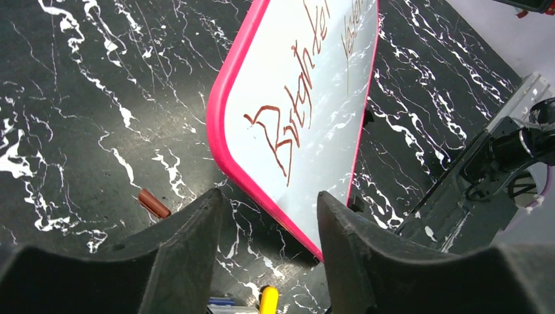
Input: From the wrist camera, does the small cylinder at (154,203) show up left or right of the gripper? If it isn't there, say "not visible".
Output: left
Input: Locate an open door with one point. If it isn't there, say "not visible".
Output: not visible
